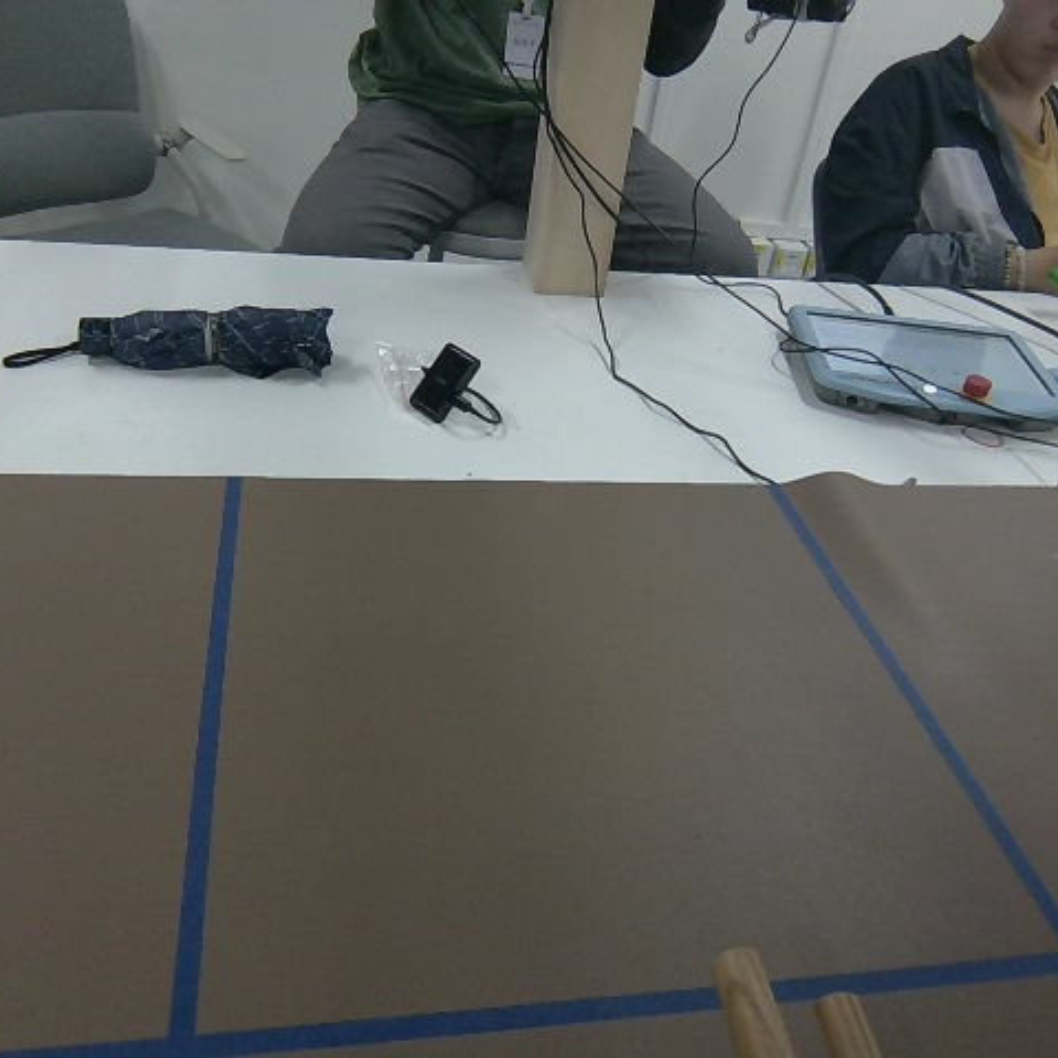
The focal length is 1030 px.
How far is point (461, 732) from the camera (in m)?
0.543
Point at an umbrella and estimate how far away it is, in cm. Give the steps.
Location: (247, 340)
Endpoints: (167, 368), (168, 311)
Apparent size = sqrt((168 - 167)^2 + (368 - 311)^2) = 57 px
Physical size ≈ 5.8 cm
Distance from the camera = focal length * physical size / apparent size = 1030 * 5.8 / 57 = 104.8 cm
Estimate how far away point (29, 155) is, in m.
2.010
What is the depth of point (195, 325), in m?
1.020
